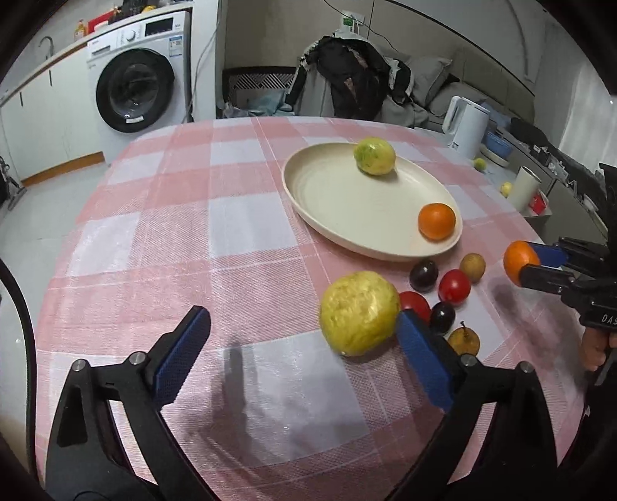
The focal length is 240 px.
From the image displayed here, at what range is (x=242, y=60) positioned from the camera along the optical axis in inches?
61.30

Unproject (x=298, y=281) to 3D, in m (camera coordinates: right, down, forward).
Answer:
(-0.004, 0.031, 0.186)

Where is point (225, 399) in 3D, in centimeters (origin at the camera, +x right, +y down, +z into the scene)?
(-4.8, 9.8, 11.8)

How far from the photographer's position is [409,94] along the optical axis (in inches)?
47.29

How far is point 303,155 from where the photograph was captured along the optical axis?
28.2 cm

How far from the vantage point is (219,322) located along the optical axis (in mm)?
154

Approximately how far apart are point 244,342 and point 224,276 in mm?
57

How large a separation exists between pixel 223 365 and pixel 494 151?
1426 mm

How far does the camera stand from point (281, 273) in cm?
18.9

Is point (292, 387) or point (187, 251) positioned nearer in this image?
point (292, 387)

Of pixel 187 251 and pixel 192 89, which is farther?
pixel 192 89

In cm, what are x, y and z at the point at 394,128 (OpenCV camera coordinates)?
(22.0, -27.1, 49.3)

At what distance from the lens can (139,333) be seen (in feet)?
0.436

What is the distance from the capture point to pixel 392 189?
0.949 feet

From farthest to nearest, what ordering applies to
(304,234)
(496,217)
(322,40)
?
(322,40) → (496,217) → (304,234)

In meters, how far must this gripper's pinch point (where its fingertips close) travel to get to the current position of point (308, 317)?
0.041

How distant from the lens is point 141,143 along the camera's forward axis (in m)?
0.319

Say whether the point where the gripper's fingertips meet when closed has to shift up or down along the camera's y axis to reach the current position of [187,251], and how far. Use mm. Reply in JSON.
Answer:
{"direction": "up", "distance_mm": 26}

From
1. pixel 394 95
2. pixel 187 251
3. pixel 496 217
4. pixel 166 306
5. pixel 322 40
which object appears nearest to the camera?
pixel 166 306

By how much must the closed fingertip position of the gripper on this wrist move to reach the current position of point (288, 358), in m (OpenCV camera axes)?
(-0.009, 0.042, 0.013)

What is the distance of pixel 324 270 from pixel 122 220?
0.721 feet

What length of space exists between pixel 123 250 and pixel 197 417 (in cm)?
16.3

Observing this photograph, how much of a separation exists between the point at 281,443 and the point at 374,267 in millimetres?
160

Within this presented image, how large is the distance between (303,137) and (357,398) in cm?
36.0

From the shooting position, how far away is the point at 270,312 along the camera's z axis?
16.5cm

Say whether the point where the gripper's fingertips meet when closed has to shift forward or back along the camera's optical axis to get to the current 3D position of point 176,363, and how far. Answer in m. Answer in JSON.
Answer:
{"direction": "back", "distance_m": 0.059}
